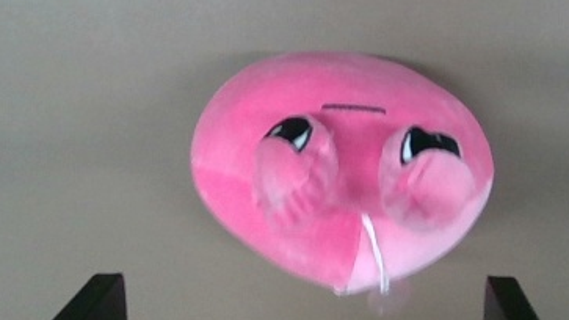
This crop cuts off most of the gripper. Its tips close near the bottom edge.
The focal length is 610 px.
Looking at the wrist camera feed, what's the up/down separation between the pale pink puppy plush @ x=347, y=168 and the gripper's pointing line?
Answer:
0.5 cm up
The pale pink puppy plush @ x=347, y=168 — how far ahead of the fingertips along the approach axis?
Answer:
14.9 cm
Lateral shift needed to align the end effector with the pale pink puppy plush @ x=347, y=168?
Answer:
1.2 cm to the right
